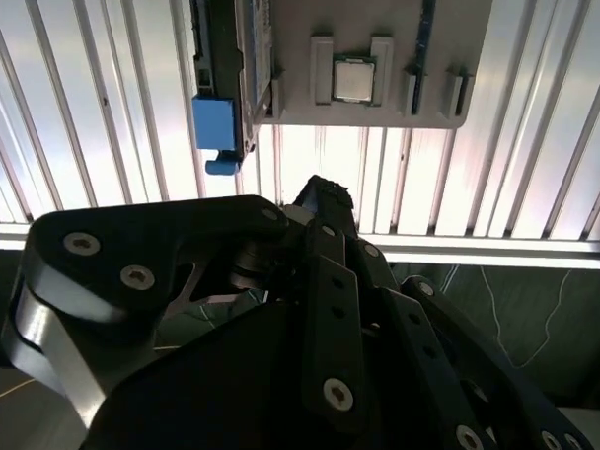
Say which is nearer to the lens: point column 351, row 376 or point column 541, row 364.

point column 351, row 376

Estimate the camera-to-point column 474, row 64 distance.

approx. 12.5 in

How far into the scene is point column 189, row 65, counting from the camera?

approx. 13.3 in

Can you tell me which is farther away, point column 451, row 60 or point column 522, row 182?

point column 522, row 182

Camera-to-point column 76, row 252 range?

approx. 2.8 in

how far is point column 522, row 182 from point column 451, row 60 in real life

approx. 5.8 in

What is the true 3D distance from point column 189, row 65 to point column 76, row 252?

approx. 12.1 in

